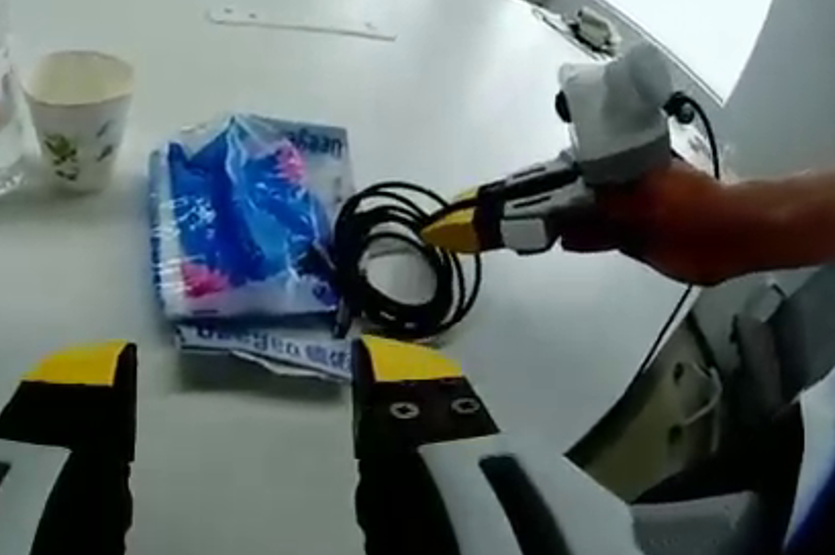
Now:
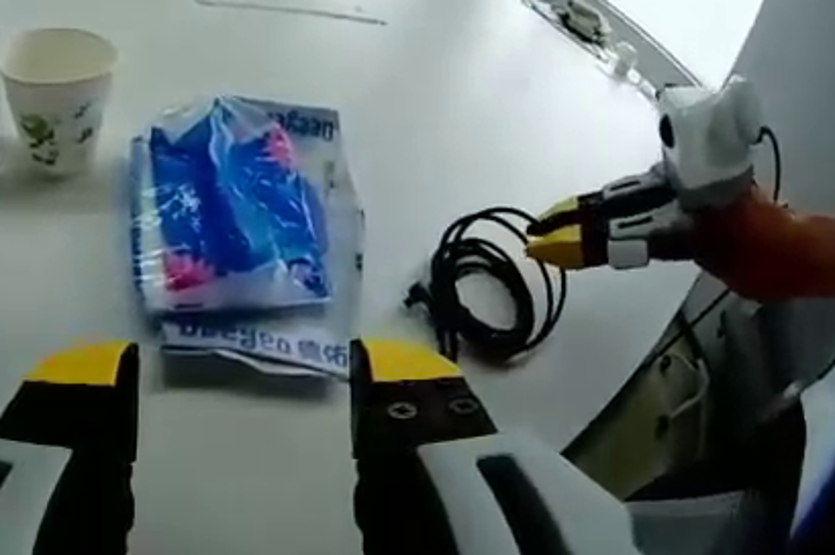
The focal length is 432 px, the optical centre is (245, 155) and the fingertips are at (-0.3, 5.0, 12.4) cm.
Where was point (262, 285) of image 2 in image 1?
[275, 293]
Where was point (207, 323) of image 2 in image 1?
[222, 327]
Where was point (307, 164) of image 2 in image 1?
[316, 179]
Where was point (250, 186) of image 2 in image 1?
[263, 200]
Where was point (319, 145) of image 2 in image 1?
[328, 162]
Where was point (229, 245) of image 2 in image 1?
[244, 256]
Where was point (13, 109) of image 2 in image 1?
[37, 128]
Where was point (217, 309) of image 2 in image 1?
[232, 314]
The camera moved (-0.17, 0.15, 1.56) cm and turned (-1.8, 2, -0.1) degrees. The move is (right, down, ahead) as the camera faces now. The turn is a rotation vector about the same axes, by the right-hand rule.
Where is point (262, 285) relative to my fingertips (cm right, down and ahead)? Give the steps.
Match in image 1: (275, 293)
Lens distortion: small
Without the rotation = (275, 293) rotated by (1.8, -2, 0.1) degrees = (259, 278)
Parallax in y = 278 - 285 = -7 px, too small to triangulate
Estimated depth ≈ 20.2 cm
Right of the camera ≈ 0.8 cm
Down from the camera ≈ 6.3 cm
Offset = (right, down, depth) - fingertips = (0.8, 6.3, 20.2) - (-0.3, 5.0, 12.4) = (1.1, 1.3, 7.8) cm
Between the fingers? no
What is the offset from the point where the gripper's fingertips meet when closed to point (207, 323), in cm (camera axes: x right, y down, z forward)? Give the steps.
Match in image 1: (222, 327)
Lens distortion: too large to triangulate
Estimated depth ≈ 20.1 cm
Right of the camera ≈ -1.9 cm
Down from the camera ≈ 8.3 cm
Offset = (right, down, depth) - fingertips = (-1.9, 8.3, 20.1) - (-0.3, 5.0, 12.4) = (-1.6, 3.3, 7.7) cm
Between the fingers? no
